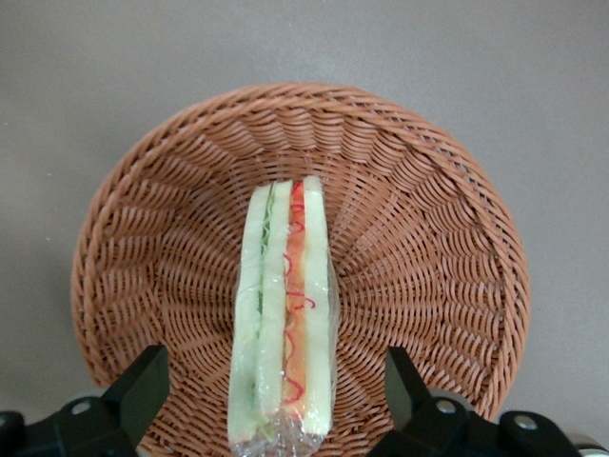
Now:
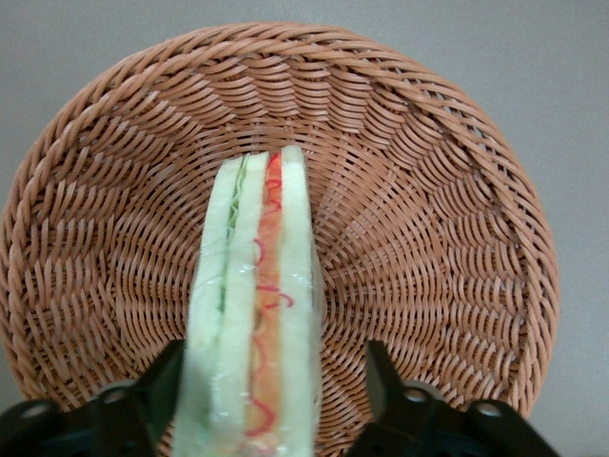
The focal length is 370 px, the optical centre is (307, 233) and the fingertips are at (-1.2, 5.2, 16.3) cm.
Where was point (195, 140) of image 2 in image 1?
[230, 169]
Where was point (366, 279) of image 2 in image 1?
[373, 283]
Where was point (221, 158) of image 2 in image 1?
[251, 184]
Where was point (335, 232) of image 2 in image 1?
[347, 245]
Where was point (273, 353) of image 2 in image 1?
[301, 343]
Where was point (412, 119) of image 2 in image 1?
[410, 155]
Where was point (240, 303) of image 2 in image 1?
[274, 305]
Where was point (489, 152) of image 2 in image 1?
[472, 184]
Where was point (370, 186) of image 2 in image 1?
[376, 206]
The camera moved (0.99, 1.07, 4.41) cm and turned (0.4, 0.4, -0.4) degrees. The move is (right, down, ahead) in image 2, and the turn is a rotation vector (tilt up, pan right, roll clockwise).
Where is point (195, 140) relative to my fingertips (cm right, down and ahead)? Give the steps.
Match in image 1: (230, 169)
Lens distortion: small
With the camera's turn undone = (230, 169) rotated by (-0.4, -0.4, 0.4) degrees = (228, 171)
Disparity in x = 228 - 195 = 33 px
Pixels from centre = 228 - 307 = -79 px
Depth = (focal length × move right - pixels from centre × move ahead) / disparity = (370 × 0.99 - (-79) × 4.41) / 33 = (366.3 - (-348.39)) / 33 = 714.69 / 33 = 21.7 cm
Right of the camera = (x - centre x) × depth / focal length = (195 - 307) × 21.7 / 370 = -6.6 cm
Down from the camera = (y - centre y) × depth / focal length = (140 - 233) × 21.7 / 370 = -5.5 cm
Offset = (right, down, depth) - fingertips = (-6.6, -5.5, 21.7) - (-1.2, 5.2, 16.3) = (-5.4, -10.7, 5.4) cm
Would closing now pinch that exact spot? no
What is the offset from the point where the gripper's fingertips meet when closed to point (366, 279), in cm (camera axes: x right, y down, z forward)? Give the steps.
Match in image 1: (373, 283)
Lens distortion: small
With the camera's turn undone = (373, 283) rotated by (-0.4, -0.4, 0.4) degrees = (370, 286)
Disparity in y = 286 - 279 = 7 px, too small to triangulate
Estimated depth ≈ 22.6 cm
Right of the camera = (x - centre x) × depth / focal length = (366 - 307) × 22.6 / 370 = 3.6 cm
Down from the camera = (y - centre y) × depth / focal length = (279 - 233) × 22.6 / 370 = 2.8 cm
Offset = (right, down, depth) - fingertips = (3.6, 2.8, 22.6) - (-1.2, 5.2, 16.3) = (4.8, -2.4, 6.3) cm
Would closing now pinch that exact spot? no
